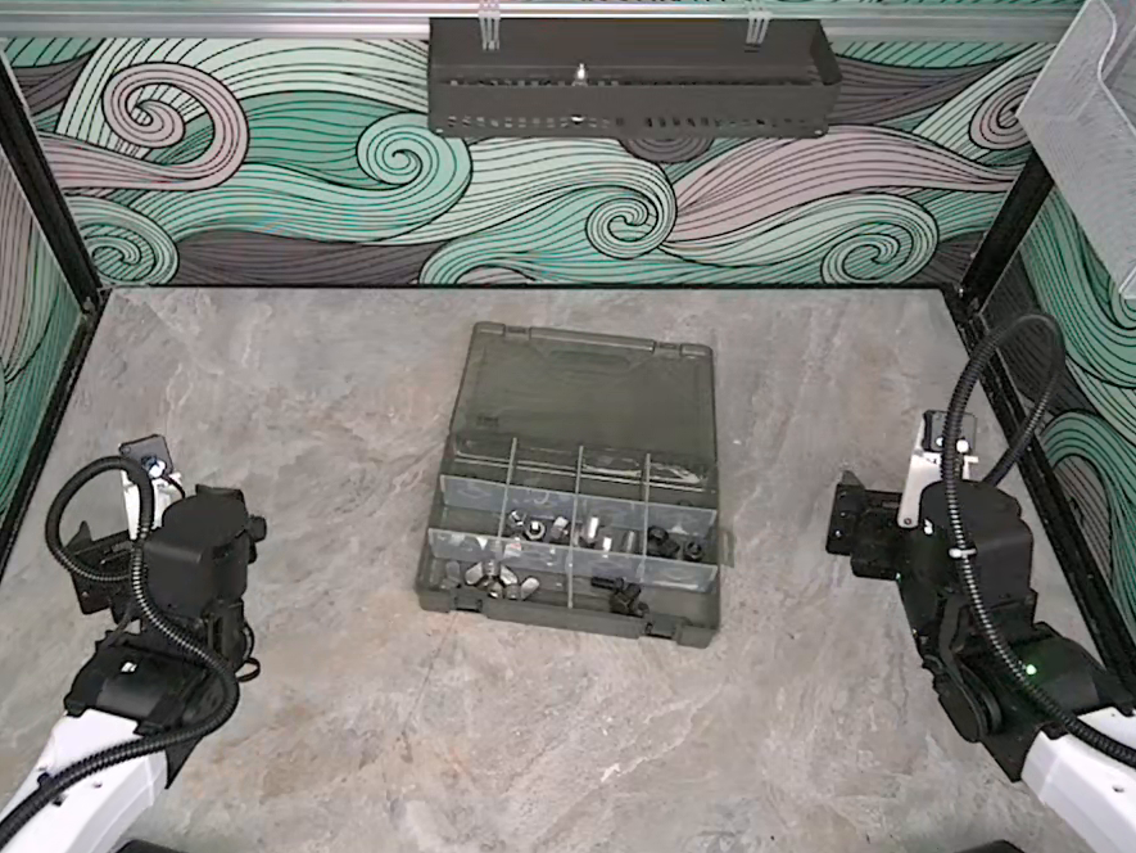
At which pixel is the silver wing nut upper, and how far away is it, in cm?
(499, 581), 95.5 cm
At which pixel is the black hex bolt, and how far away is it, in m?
(624, 601), 0.934 m
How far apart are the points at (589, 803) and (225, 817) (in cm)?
32.2
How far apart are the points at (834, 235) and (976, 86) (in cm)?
24.4
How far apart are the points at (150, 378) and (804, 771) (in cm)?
84.3
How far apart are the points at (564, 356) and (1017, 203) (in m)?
0.59
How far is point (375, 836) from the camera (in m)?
0.81
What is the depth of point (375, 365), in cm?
116.2
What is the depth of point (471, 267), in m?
1.25
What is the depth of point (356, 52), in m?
1.02
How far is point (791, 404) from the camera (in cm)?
112.4
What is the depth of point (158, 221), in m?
1.19
